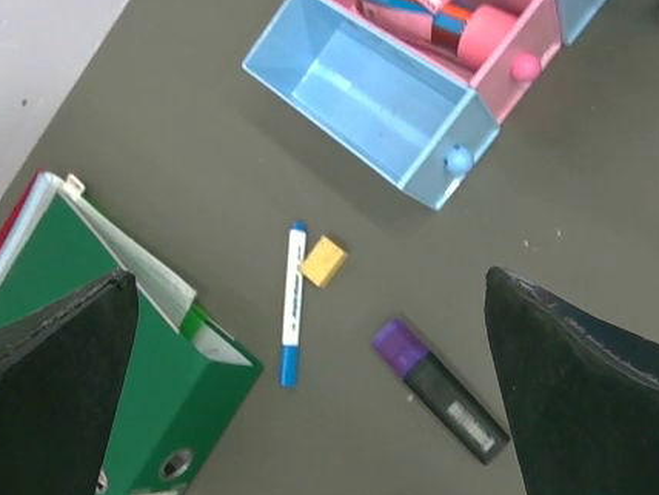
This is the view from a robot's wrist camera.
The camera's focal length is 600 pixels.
So is the pink bin seen at (527, 17) further from the camera than 220 millimeters, would you say? Answer: Yes
The light blue bins seen at (376, 97) and the spot at pixel (182, 28): distance? (in millimetres) Answer: 232 millimeters
Going by depth from the camera, is the spot at pixel (26, 131) the nearer one relative to the light blue bins seen at (376, 97)? Answer: No
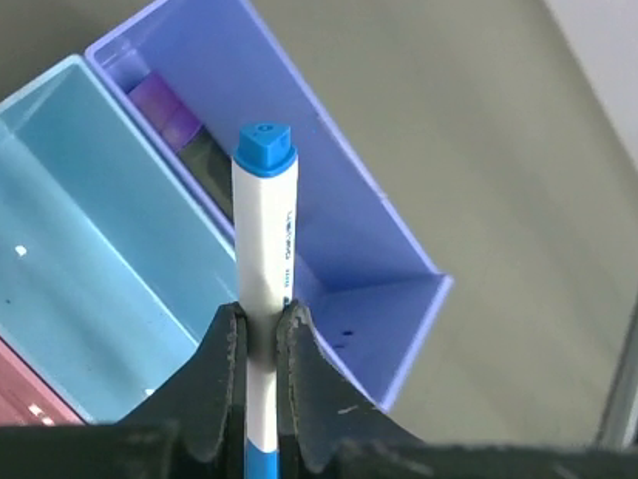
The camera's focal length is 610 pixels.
So is the purple-blue bin seen at (352, 218) further from the camera than 200 millimeters, would you say? Answer: Yes
The purple-blue bin seen at (352, 218) and the white pen seen at (264, 218): distance? (in millimetres) Answer: 160 millimeters
Going by depth from the camera, is the white pen seen at (264, 218) the nearer one relative to the spot at pixel (481, 419)? Answer: Yes
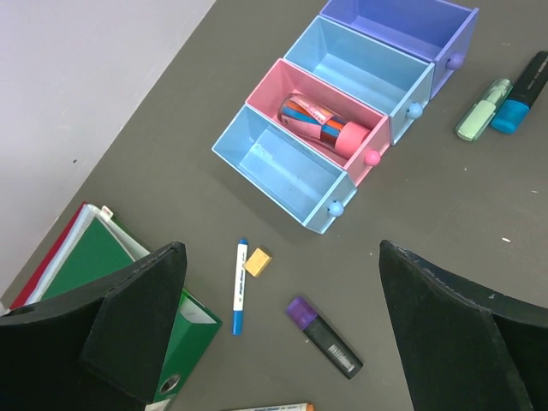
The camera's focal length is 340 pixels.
So is the purple-capped marker seen at (324, 336) further from the camera than 900 millimeters, would you say? Answer: No
The purple-capped marker seen at (324, 336) and the spot at pixel (503, 110): distance? (in millimetres) Answer: 332 millimeters
Going by depth from the camera, is the spot at pixel (157, 376) the nearer one relative to the spot at pixel (486, 176)? Answer: Yes
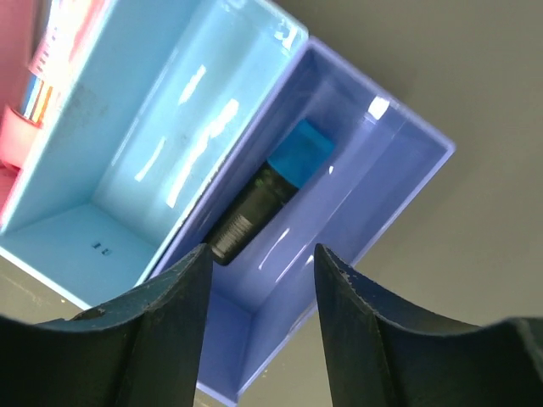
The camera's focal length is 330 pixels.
So is the blue-capped marker seen at (264, 199) further from the camera than 400 millimeters, would you say? Answer: No
The blue-capped marker seen at (264, 199) and the light blue bin seen at (128, 170): distance? (in millimetres) Answer: 97 millimeters
Going by depth from the camera, is the purple bin seen at (386, 204) the nearer one relative to the light blue bin seen at (128, 170)? Answer: Yes
